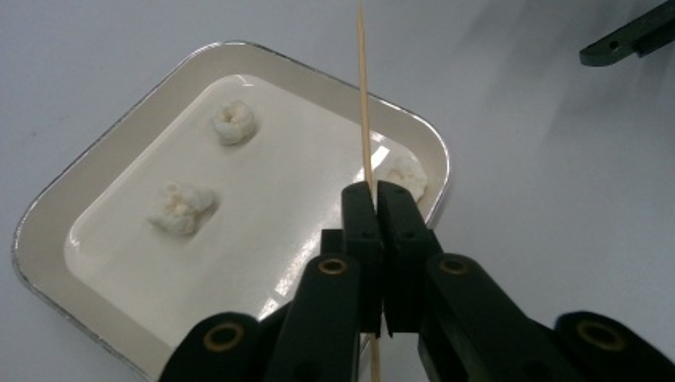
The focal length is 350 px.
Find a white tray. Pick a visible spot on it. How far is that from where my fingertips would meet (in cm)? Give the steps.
Where the fingertips would meet: at (367, 214), depth ≈ 11.4 cm
White tray: at (137, 282), depth ≈ 15.0 cm
Ahead = object depth − fingertip depth = 15.0 − 11.4 = 3.6 cm
Right of the fingertips ≈ -9.7 cm
Down from the fingertips ≈ 3.2 cm
Total distance = √(ahead² + right² + down²) = √(3.6² + (-9.7)² + 3.2²) = 10.8 cm
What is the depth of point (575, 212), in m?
0.166
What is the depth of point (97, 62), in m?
0.209
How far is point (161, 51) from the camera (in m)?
0.213
